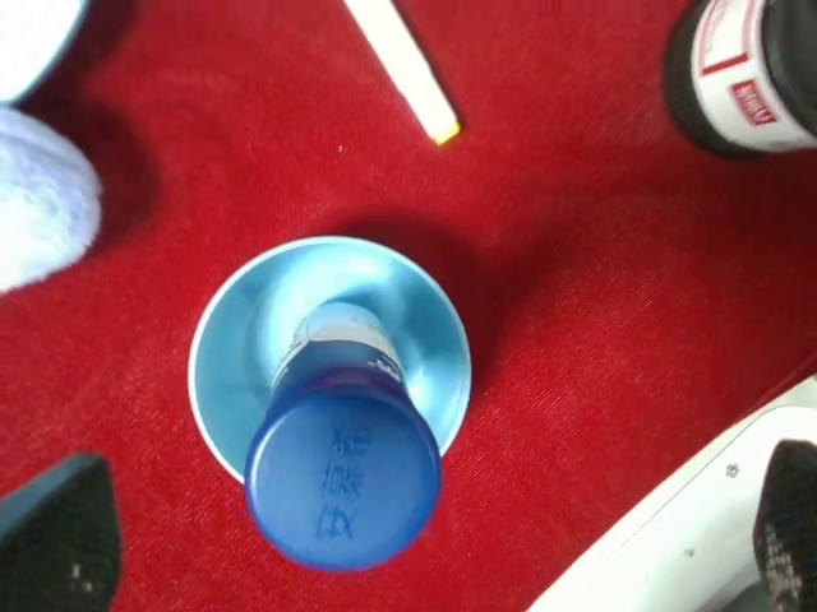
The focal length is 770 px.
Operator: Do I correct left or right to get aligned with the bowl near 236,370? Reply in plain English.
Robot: To line up with the bowl near 236,370, the gripper must shift left.
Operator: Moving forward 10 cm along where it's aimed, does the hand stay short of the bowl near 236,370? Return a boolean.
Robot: true
